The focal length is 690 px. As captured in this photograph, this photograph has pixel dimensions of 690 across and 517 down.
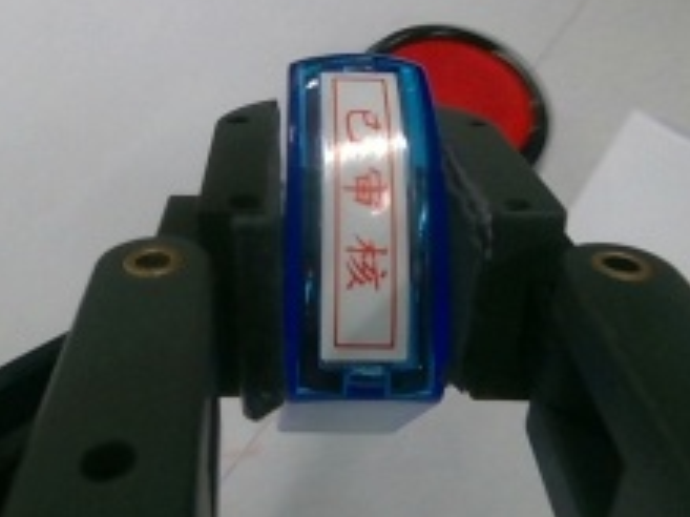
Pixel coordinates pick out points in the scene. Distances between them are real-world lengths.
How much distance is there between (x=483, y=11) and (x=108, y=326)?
238 mm

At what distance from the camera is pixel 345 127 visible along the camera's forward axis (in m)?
0.088

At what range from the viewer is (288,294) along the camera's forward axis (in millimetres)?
86

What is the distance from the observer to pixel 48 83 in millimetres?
229

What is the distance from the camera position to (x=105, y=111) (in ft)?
0.743

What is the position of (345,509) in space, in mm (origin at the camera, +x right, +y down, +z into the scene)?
(0, 64, 179)

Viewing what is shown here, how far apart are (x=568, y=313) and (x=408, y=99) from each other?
0.034m

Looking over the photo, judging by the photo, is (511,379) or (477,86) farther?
(477,86)

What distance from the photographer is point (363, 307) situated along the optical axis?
0.084 m

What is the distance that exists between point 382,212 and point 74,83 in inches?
7.27

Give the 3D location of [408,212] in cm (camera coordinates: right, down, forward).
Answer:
(0.8, -0.6, 8.5)

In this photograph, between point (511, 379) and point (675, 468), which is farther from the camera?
point (511, 379)

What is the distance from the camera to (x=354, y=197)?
3.35 inches

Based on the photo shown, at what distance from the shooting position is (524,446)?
192 millimetres

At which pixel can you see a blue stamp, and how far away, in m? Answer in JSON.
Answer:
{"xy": [363, 241], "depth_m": 0.084}

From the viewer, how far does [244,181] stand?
89 millimetres

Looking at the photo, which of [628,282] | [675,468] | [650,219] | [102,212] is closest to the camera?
[675,468]

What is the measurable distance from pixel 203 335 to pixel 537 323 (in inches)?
1.68
